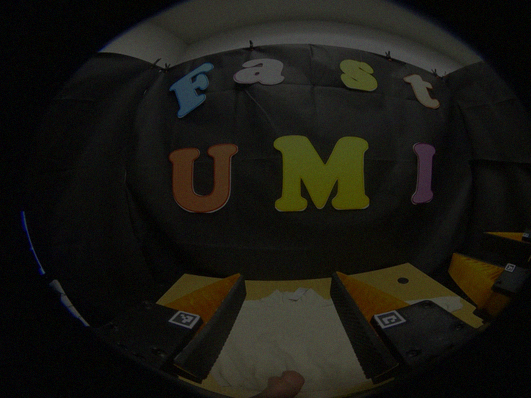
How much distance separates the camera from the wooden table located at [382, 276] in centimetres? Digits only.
54.7

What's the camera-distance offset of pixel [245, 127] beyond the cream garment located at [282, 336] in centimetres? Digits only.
29.1

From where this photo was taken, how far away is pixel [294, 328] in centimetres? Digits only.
35.4

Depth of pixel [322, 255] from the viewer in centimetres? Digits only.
60.6

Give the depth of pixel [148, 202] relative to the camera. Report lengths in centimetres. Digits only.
65.6

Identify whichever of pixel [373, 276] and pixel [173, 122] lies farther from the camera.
pixel [173, 122]

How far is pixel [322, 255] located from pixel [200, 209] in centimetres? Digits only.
50.3

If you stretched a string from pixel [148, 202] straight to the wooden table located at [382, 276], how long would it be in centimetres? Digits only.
105.4

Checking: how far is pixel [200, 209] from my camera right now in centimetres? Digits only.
64.8

